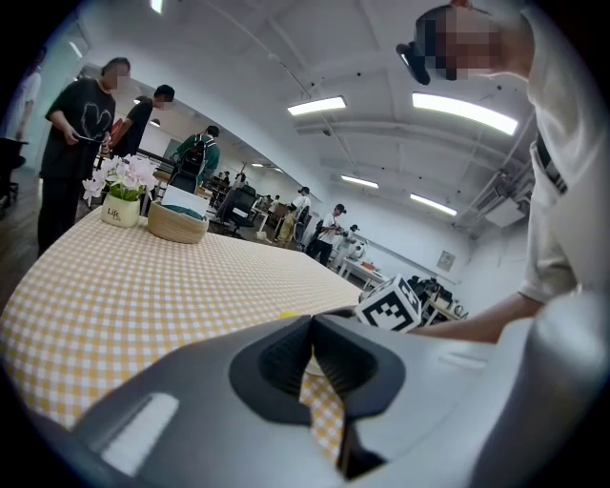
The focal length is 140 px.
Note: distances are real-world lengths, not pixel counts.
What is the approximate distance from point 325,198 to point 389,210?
247.2cm

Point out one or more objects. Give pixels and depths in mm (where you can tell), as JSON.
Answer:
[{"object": "woven basket", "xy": [177, 221], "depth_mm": 339}, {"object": "flower pot", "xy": [119, 195]}]

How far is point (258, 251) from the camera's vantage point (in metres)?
0.682

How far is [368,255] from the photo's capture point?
15.176 feet

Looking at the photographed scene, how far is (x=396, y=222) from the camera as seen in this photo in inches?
165.14

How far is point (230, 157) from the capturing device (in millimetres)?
4517

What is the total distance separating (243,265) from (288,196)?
5199mm

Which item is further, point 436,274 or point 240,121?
point 436,274

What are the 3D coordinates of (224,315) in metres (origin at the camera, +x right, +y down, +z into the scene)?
(-0.155, 0.136, 0.231)

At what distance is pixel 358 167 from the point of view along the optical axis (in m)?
3.988

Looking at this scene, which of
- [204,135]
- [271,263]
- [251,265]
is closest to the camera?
[251,265]

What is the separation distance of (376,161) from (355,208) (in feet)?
5.992

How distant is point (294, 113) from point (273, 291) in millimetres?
3060

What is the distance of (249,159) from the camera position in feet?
15.902

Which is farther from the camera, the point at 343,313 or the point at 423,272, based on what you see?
the point at 423,272

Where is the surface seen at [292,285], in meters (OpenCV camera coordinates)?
(-0.056, 0.152, 0.503)

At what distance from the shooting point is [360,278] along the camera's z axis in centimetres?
456.9

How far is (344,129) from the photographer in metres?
2.732
